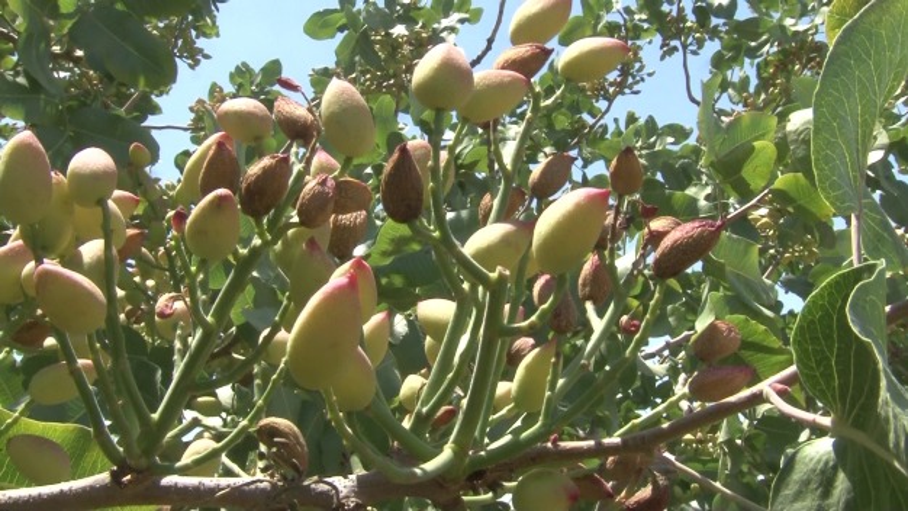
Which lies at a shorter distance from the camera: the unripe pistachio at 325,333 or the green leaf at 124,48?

The unripe pistachio is in front.

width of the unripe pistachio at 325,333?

I'd estimate 1.2 cm.

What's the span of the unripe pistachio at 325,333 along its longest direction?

It's about 2.4 cm long.

